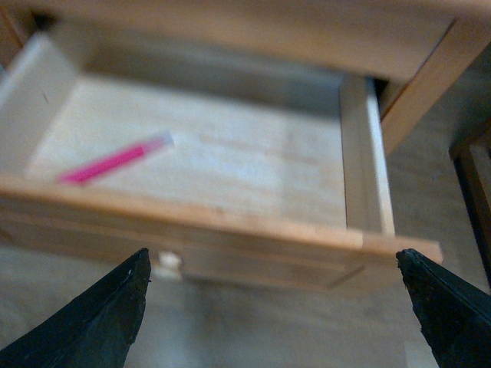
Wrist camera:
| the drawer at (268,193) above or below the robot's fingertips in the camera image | above |
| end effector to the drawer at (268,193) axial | 20 centimeters |
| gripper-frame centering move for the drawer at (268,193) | 2 centimeters to the right, 10 centimeters down |
